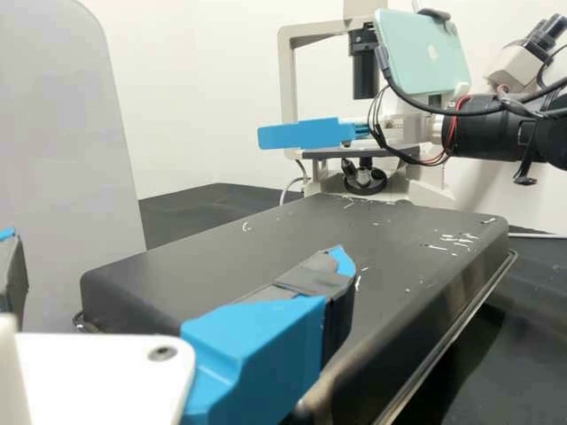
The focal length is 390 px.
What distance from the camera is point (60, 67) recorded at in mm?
314

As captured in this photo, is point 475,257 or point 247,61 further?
point 247,61

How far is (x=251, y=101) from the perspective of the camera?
0.974 meters

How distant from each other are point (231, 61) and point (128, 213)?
72.0 centimetres

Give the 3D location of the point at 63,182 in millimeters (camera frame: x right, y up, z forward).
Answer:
(-176, 25, 324)

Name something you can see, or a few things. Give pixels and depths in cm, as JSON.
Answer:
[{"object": "dark box", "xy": [354, 249], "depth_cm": 33.5}]

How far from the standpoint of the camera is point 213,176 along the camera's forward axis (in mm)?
1126

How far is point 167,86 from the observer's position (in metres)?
1.003

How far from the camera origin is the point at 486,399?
28.1 centimetres

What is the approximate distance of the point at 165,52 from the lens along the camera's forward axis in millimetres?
988

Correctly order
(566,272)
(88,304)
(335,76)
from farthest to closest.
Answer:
(335,76) > (566,272) > (88,304)

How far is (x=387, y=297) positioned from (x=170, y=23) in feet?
3.159

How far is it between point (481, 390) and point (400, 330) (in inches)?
4.51

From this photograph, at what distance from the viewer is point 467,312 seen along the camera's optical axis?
0.303 metres

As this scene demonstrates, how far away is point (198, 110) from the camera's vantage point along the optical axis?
1.070 m

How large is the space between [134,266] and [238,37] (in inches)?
30.93

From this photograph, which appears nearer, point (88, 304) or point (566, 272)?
point (88, 304)

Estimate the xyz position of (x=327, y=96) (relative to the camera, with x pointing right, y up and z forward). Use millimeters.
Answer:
(97, 248, 839)
